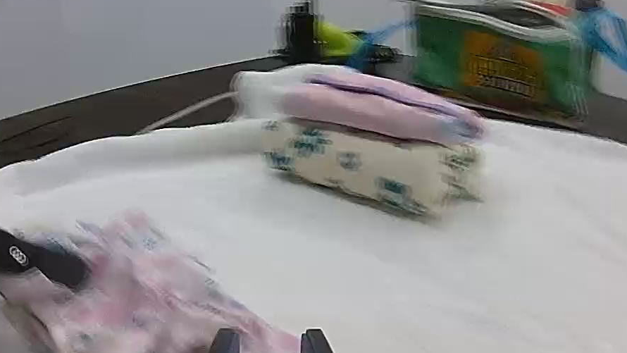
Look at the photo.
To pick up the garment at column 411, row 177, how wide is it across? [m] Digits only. 0.049
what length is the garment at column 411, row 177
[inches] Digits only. 7.3
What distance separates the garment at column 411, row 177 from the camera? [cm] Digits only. 37.4
